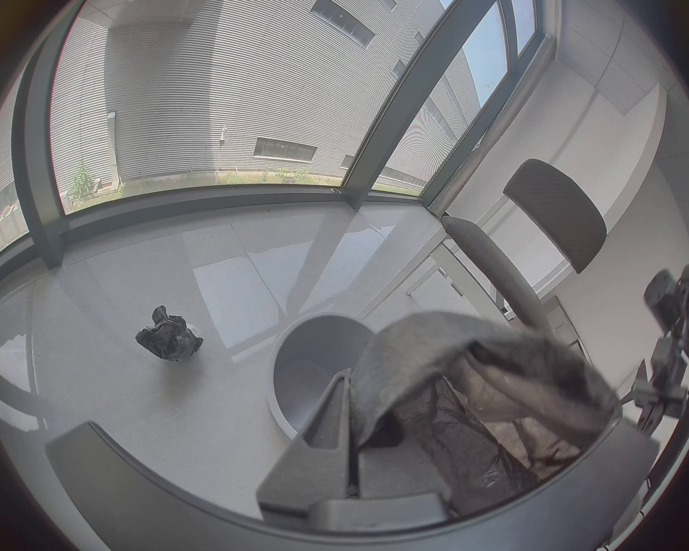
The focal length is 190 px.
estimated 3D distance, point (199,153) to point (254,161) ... 226 mm
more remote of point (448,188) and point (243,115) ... point (448,188)
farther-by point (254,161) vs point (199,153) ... 175 mm
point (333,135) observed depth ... 805 mm
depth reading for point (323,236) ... 849 mm
